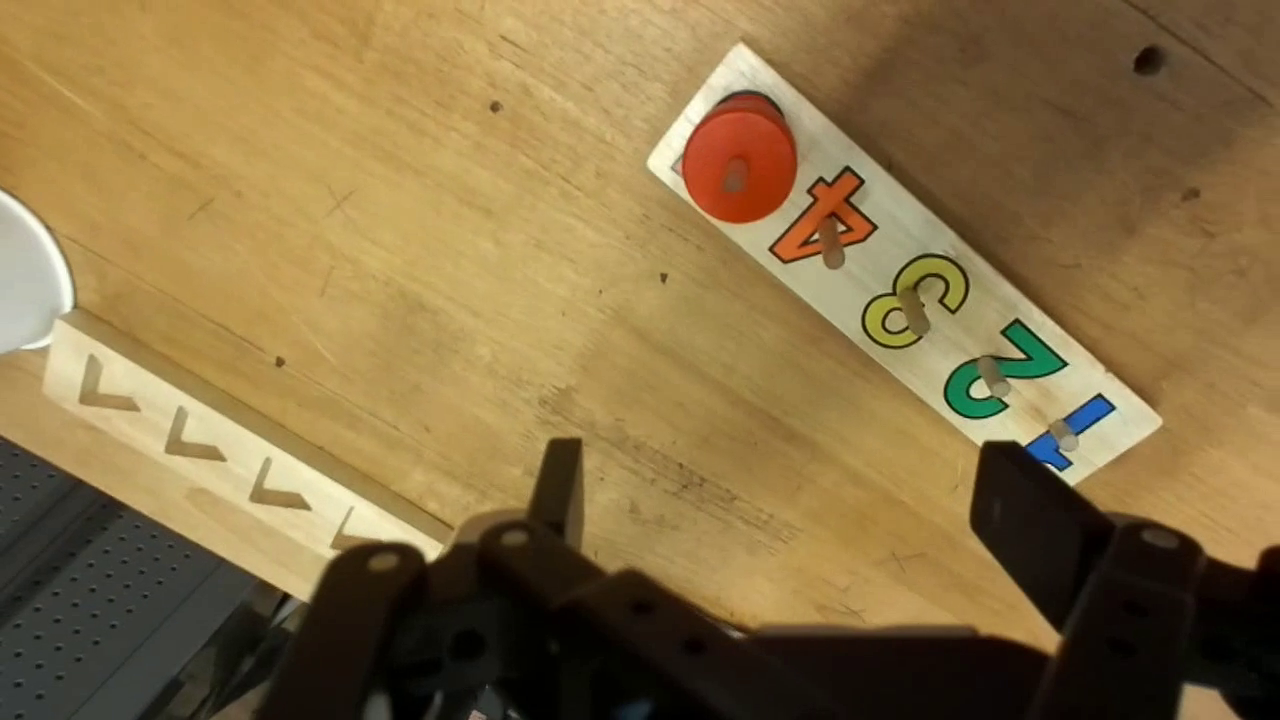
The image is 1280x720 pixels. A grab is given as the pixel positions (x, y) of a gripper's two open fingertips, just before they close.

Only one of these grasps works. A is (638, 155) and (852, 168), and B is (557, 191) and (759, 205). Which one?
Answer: A

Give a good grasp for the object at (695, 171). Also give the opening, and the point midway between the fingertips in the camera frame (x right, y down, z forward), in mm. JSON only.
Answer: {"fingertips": [[665, 129], [824, 174]], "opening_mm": 58, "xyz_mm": [35, -75, 258]}

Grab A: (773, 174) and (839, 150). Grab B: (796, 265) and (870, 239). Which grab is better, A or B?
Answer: B

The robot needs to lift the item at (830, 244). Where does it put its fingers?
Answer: [[777, 269], [886, 215]]

